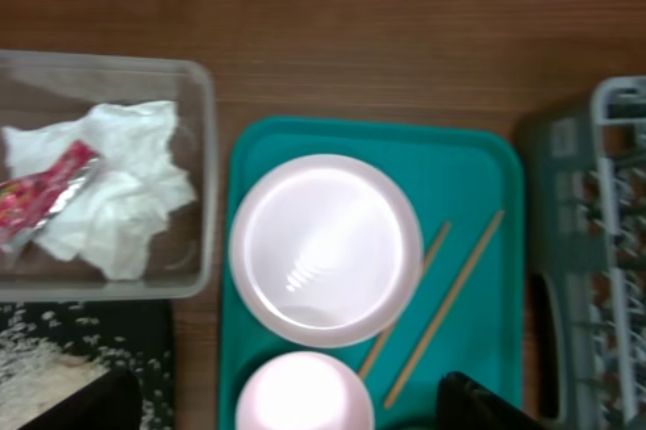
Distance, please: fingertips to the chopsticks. Approximately 38.3cm.
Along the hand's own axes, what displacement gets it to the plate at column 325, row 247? Right: 3.5cm, down: 12.6cm and forward: 31.2cm.
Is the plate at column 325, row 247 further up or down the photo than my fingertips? Up.
